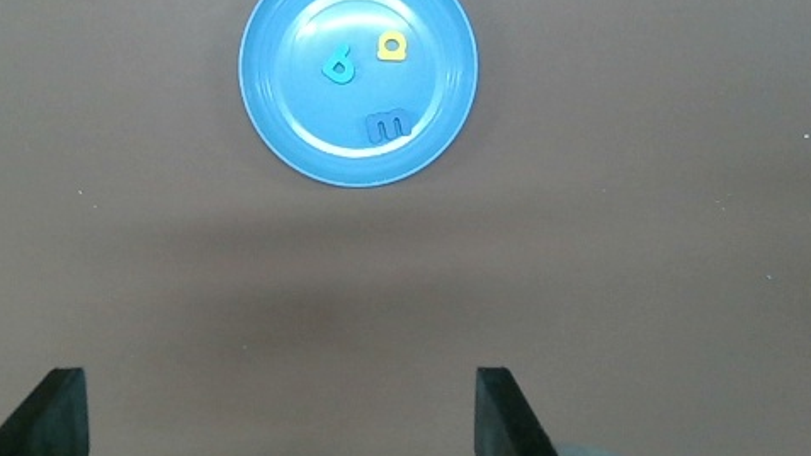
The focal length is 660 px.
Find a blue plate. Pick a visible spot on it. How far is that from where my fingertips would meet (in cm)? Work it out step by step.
Where the fingertips would meet: at (283, 382), depth ≈ 16.4 cm
Blue plate: at (431, 82), depth ≈ 56.8 cm
Ahead = object depth − fingertip depth = 56.8 − 16.4 = 40.4 cm
Right of the fingertips ≈ 10.1 cm
Down from the fingertips ≈ -10.6 cm
Total distance = √(ahead² + right² + down²) = √(40.4² + 10.1² + (-10.6)²) = 43.0 cm
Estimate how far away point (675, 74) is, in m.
0.570
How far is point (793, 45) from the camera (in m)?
0.566
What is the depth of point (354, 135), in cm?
57.3
